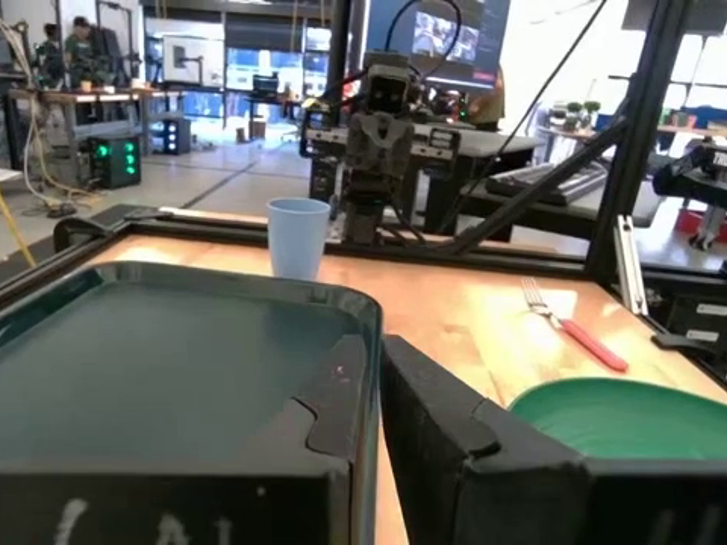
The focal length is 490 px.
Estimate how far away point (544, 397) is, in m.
0.374
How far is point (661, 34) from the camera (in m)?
0.618
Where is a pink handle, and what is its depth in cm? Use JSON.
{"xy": [608, 356], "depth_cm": 50.9}
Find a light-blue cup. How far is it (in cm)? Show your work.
Location: (297, 214)
Edge pixels: (268, 239), (324, 239)
Apparent size = 324 - 268 = 56 px
Physical size ≈ 6.9 cm
Depth = focal length * physical size / apparent size = 490 * 6.9 / 56 = 60.4 cm
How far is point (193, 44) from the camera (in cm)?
513.4
